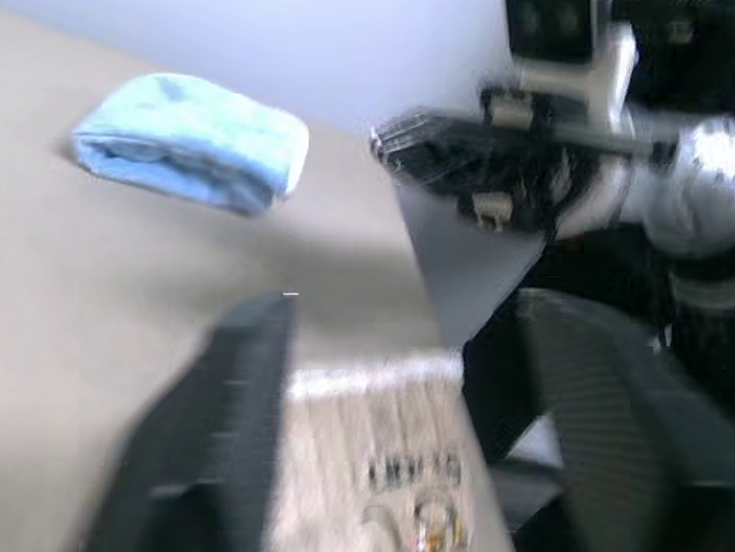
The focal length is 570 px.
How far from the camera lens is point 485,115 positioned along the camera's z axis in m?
0.233

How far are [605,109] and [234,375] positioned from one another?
0.219m

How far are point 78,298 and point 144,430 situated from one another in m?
0.258

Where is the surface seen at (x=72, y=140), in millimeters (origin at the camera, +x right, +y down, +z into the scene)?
(-225, -103, 420)

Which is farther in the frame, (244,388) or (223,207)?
(223,207)

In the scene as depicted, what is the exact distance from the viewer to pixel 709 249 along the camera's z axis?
1.057 feet

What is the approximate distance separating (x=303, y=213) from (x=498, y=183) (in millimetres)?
276

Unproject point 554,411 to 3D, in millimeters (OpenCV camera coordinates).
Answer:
(31, 23, 95)

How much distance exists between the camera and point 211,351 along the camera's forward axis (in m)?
0.079

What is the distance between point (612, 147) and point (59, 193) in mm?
329

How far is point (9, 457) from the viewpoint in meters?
0.214

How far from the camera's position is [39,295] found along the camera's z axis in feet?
0.933

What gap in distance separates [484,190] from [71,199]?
0.916ft

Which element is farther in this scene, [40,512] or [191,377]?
[40,512]

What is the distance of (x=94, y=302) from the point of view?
0.296 m

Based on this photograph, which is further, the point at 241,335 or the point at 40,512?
the point at 40,512

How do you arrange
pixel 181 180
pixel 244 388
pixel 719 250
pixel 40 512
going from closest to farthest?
pixel 244 388, pixel 40 512, pixel 719 250, pixel 181 180

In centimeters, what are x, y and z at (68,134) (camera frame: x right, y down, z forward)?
(-23.1, -10.9, 42.5)

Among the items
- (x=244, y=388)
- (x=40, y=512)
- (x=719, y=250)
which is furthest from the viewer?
(x=719, y=250)

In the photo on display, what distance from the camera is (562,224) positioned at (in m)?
0.245

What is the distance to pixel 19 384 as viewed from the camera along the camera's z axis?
0.788 feet

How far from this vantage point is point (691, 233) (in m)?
0.320

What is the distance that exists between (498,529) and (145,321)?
205 millimetres
